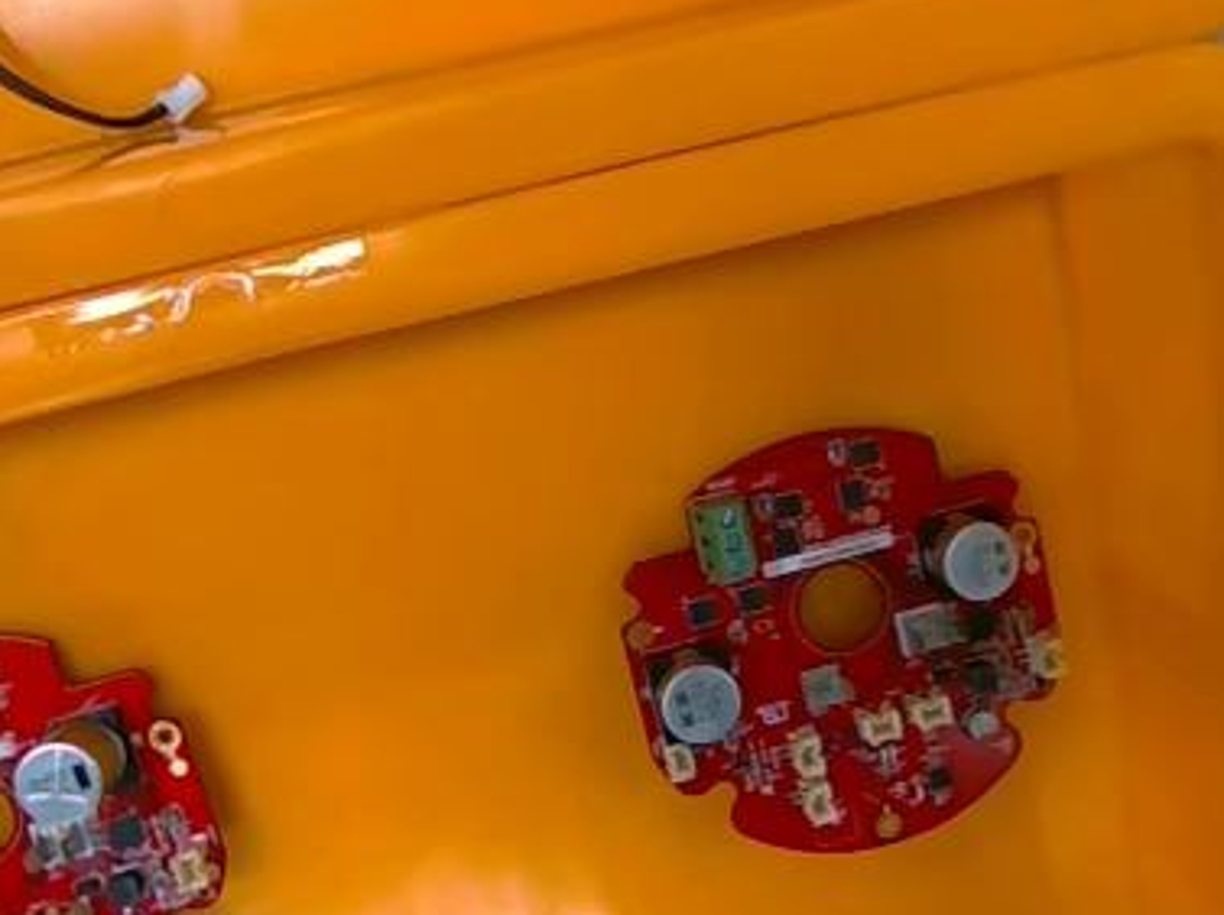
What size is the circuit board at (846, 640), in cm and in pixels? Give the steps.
Actual size ≈ 9.2 cm
Edge pixels: (633, 686), (1049, 598)
Size in the image = √((1049 − 633)² + (686 − 598)²) = 425 px
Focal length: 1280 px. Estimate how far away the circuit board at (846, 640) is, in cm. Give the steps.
Distance from the camera = focal length × actual size / size in the image = 1280 × 9.2 / 425 = 27.7 cm
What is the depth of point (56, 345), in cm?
17.7
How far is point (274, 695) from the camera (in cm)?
26.3
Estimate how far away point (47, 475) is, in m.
0.245
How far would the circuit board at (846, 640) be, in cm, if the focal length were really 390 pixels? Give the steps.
Distance from the camera = focal length × actual size / size in the image = 390 × 9.2 / 425 = 8.4 cm
